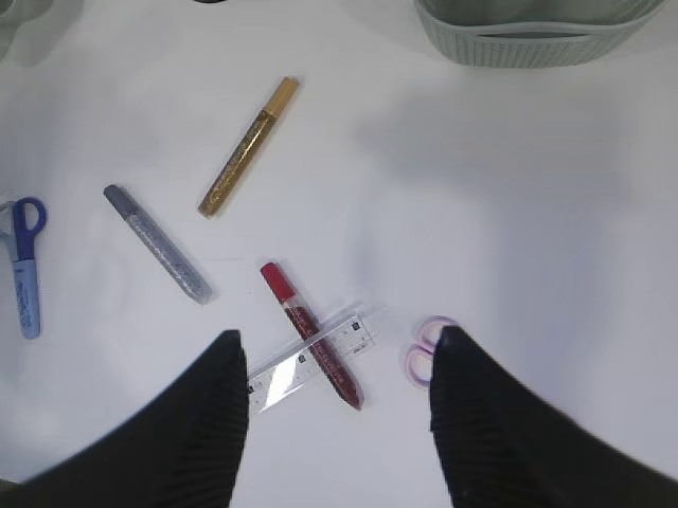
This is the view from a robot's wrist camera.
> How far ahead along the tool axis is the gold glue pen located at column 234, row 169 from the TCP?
Counting only the direction the gripper points, the gold glue pen located at column 234, row 169 is ahead of the jaw tips by 306 millimeters.
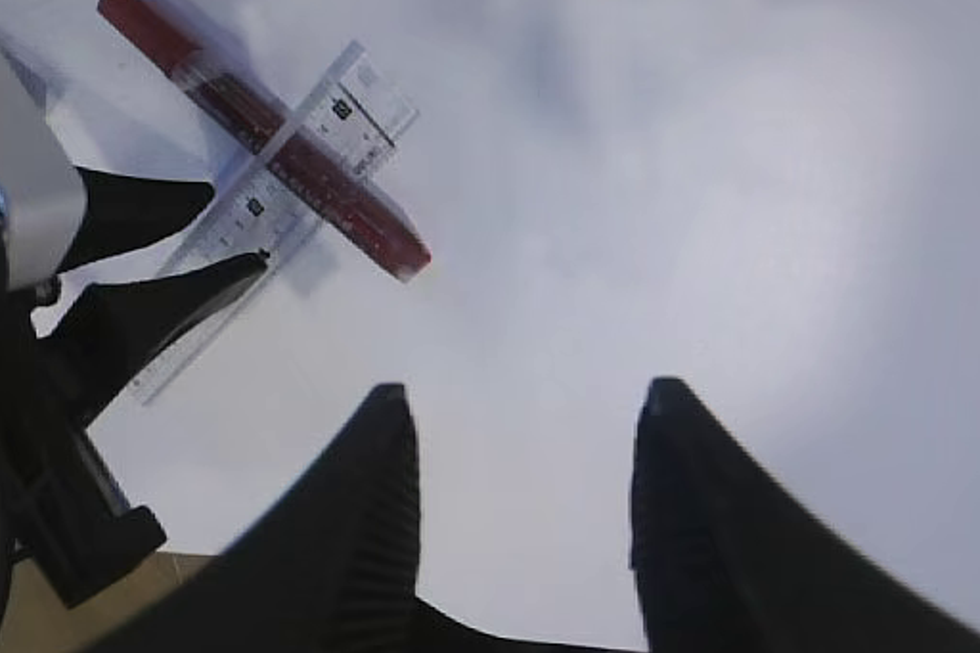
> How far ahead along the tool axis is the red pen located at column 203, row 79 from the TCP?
Counting only the direction the gripper points, the red pen located at column 203, row 79 is ahead of the jaw tips by 186 millimeters.
